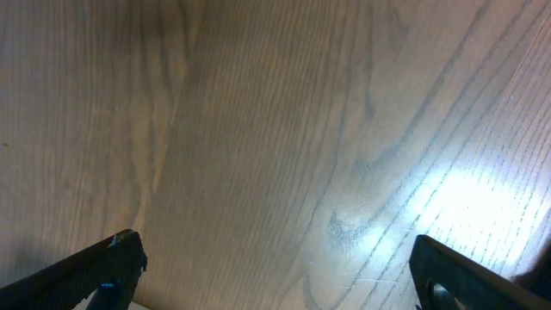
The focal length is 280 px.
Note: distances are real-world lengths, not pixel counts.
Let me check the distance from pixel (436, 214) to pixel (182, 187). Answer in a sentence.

That's roughly 25.5 cm.

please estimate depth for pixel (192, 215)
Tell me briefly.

29.6 cm from the camera.

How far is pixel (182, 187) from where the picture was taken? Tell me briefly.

Depth: 29.0 cm.

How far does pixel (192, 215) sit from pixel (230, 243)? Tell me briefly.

Just about 5.0 cm.

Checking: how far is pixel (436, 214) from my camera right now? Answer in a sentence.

I'd say 26.9 cm.

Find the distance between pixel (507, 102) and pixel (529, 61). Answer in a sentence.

I'd say 3.6 cm.

